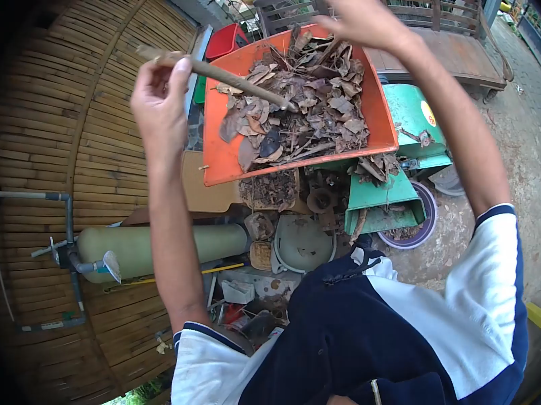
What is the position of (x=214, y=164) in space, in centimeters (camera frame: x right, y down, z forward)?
(-12.0, -8.1, 43.1)

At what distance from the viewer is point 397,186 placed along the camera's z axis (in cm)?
49.2

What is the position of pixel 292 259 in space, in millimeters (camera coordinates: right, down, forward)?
(158, 430, 1513)

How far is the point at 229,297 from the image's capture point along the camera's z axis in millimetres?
1409

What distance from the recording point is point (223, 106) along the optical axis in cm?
45.0

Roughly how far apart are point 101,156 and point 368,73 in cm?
119.4

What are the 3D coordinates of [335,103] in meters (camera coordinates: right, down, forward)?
(0.124, -0.197, 0.361)

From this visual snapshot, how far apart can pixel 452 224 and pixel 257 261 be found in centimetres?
160.3

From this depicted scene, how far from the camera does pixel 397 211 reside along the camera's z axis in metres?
0.603

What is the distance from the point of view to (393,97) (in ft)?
1.554

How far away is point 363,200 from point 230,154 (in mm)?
362

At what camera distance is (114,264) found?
0.522m

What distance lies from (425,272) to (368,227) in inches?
41.40

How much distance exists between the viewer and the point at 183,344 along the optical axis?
22.4cm

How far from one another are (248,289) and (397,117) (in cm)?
142.5

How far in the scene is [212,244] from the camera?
1.200m

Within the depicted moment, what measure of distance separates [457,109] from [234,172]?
0.426m

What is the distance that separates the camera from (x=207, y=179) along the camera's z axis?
16.52 inches
